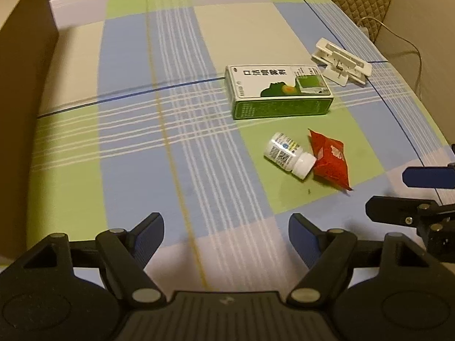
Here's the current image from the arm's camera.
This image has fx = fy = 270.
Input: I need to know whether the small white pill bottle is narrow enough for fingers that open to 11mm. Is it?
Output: no
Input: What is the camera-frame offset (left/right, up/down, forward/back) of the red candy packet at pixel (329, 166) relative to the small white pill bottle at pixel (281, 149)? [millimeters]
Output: right 44mm, down 15mm, back 6mm
